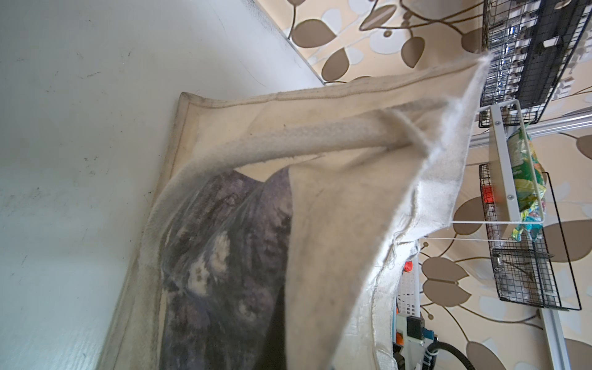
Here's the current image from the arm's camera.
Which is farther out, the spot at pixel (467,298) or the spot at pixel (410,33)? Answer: The spot at pixel (467,298).
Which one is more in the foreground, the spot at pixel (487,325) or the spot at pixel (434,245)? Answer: The spot at pixel (487,325).
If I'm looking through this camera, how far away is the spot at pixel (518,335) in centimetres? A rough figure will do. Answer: 58 cm.
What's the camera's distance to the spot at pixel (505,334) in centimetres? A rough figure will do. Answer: 59 cm.
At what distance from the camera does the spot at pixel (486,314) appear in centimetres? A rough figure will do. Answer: 63 cm.
